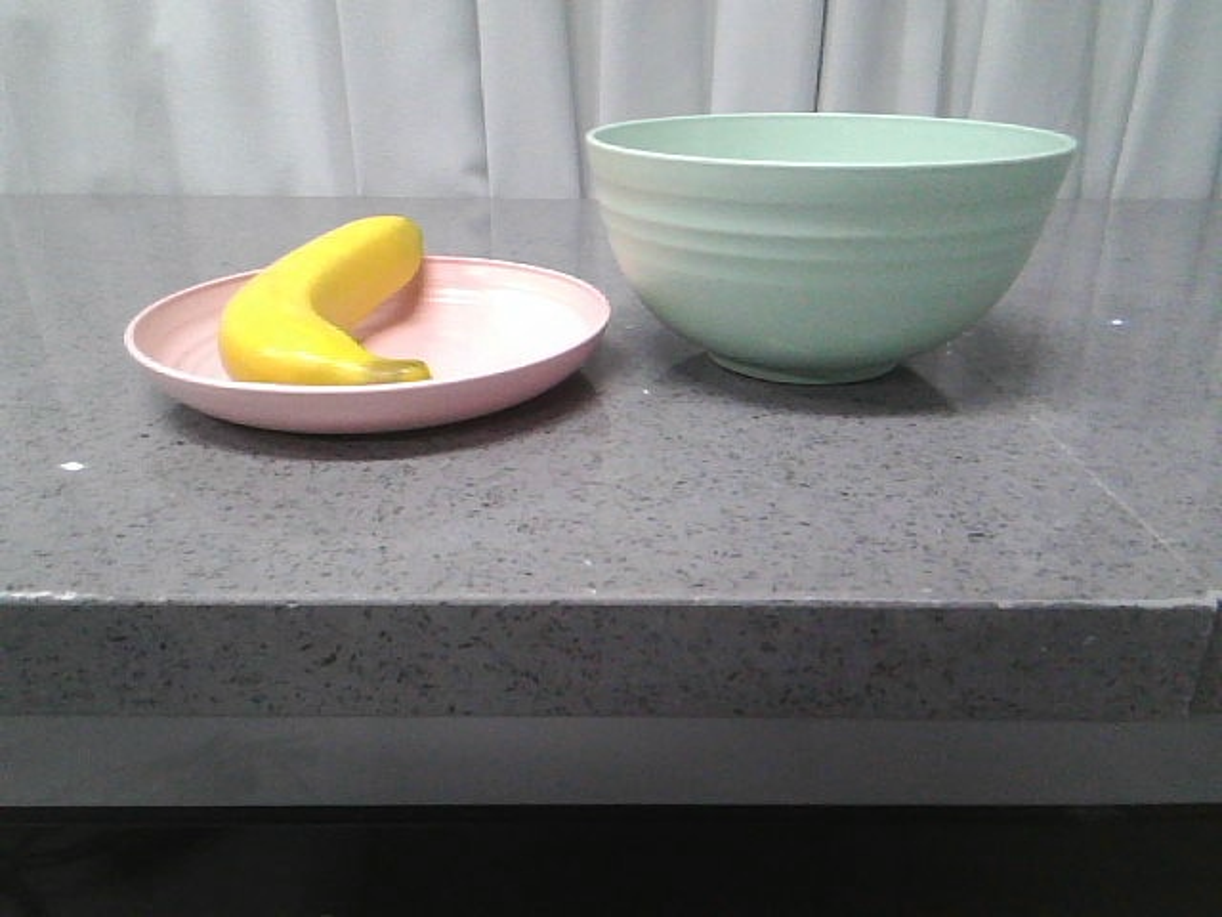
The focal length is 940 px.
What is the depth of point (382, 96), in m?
0.800
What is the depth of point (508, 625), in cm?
25.5
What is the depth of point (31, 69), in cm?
79.5
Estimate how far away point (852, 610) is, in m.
0.252
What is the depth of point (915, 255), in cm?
32.6
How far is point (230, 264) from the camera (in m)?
0.871
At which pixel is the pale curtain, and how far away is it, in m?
(100, 98), 0.805 m
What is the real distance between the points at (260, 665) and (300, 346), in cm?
11.8
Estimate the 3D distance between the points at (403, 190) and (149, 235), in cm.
23.8
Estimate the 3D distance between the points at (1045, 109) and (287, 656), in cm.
79.5
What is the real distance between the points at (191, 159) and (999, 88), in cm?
70.4
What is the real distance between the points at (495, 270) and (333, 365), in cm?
17.7
